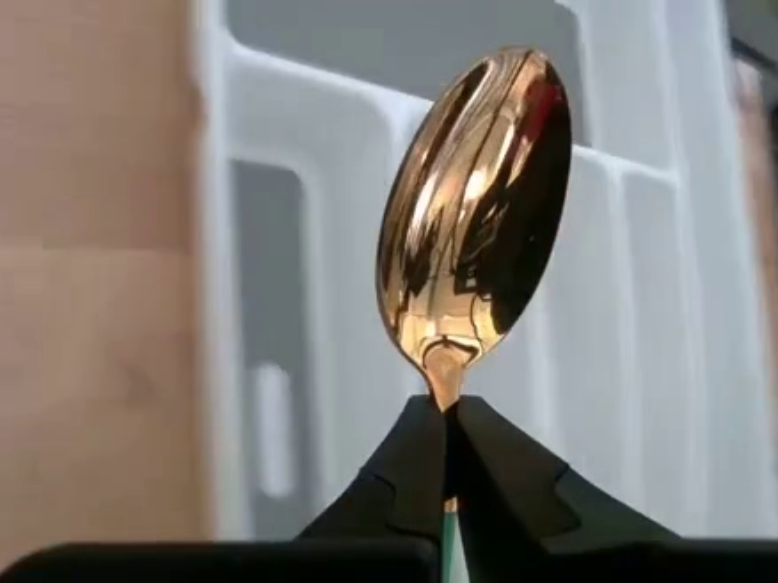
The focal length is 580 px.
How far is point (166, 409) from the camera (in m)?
0.168
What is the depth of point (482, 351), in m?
0.105
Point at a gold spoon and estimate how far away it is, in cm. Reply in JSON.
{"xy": [476, 201], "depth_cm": 9.8}
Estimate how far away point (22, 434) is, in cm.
14.7
